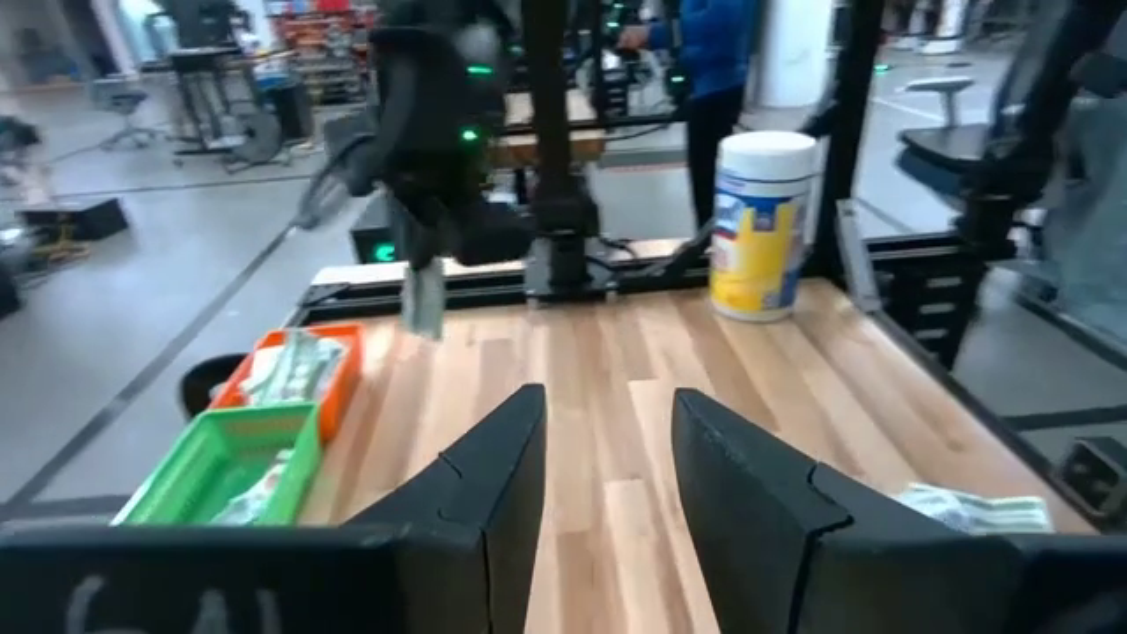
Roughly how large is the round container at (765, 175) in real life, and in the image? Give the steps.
Physical span ≈ 21.9 cm
Edge pixels: (747, 320), (770, 133)
Span in pixels = sqrt((770 - 747)^2 + (320 - 133)^2) = 188 px
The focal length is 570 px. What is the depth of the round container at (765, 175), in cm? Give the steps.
Depth = focal length * physical span / span in pixels = 570 * 21.9 / 188 = 66.4 cm
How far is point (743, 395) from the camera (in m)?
0.588
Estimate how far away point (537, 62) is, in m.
0.597
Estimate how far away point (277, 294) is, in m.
2.811
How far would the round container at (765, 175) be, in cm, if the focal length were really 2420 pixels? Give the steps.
Depth = focal length * physical span / span in pixels = 2420 * 21.9 / 188 = 281.9 cm
